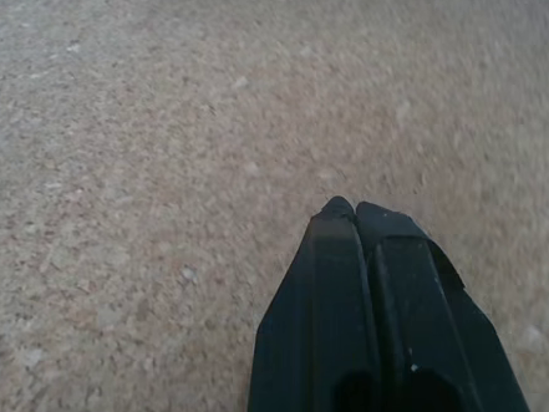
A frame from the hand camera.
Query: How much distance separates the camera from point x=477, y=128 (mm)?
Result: About 129 millimeters.
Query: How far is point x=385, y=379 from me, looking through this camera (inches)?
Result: 2.4 inches, roughly.
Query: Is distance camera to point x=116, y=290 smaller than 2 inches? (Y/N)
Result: N
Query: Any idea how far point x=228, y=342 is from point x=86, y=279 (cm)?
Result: Roughly 3.5 centimeters in a straight line.
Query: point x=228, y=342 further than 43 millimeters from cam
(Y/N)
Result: Y
